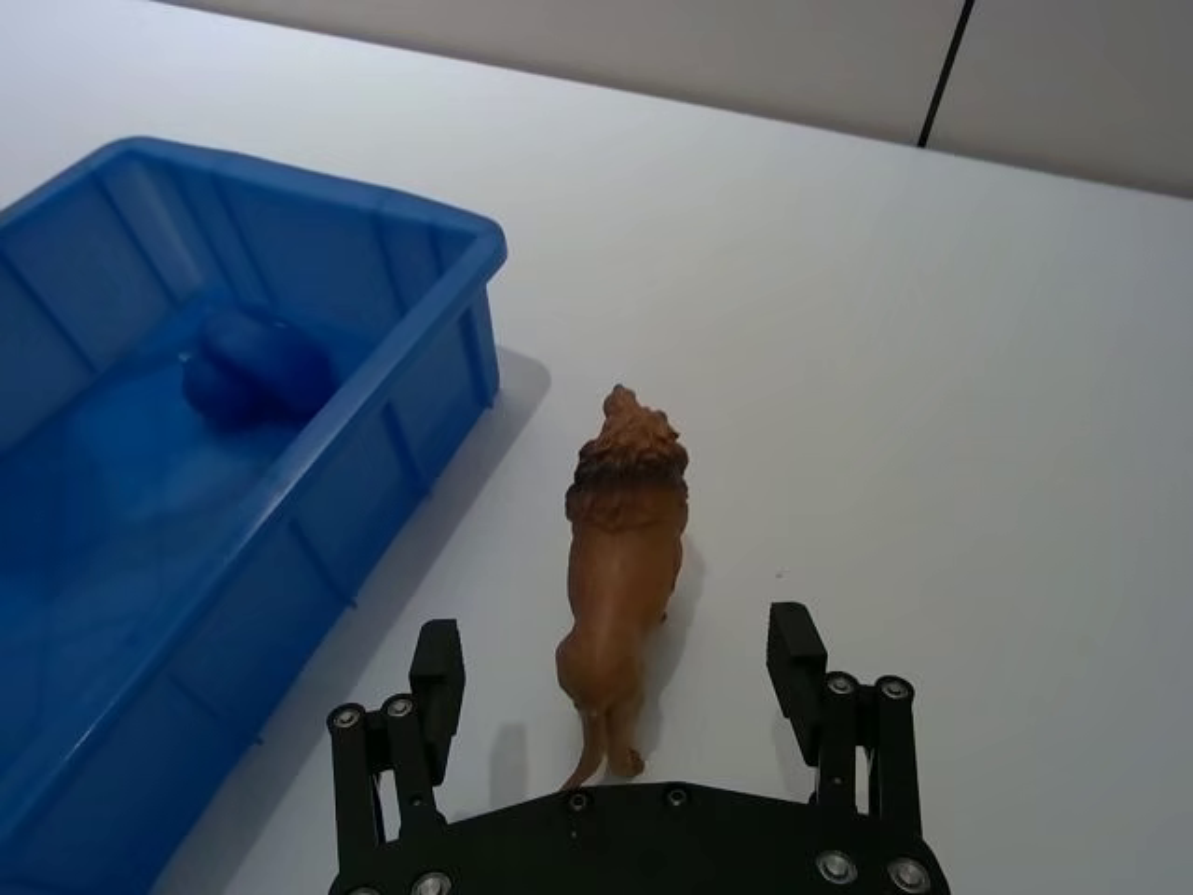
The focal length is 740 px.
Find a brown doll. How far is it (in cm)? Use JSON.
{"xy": [627, 495], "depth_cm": 19.4}
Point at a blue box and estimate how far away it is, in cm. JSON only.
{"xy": [159, 224], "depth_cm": 30.4}
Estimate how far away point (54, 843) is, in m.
0.152
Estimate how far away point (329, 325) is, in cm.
31.3
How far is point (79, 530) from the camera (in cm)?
25.6
